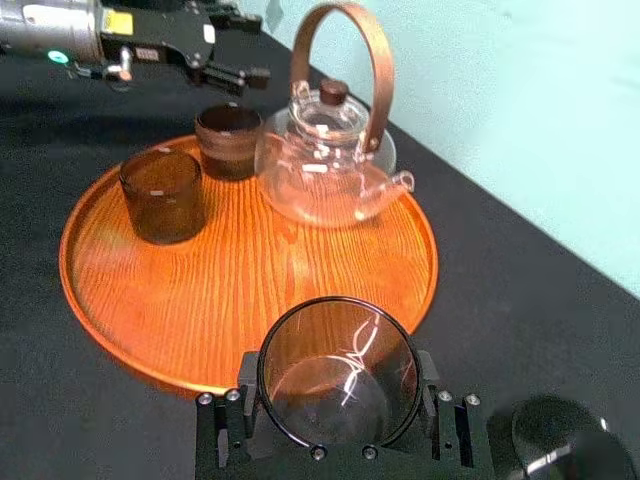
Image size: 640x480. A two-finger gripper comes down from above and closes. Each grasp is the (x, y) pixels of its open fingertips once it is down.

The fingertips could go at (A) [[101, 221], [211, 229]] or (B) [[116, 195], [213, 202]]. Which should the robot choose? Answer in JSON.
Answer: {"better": "B", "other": "slips"}

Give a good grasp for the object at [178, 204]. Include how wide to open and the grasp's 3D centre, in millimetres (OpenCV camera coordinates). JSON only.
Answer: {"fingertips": [[113, 205], [215, 192]], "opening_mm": 86, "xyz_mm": [-139, -42, 349]}

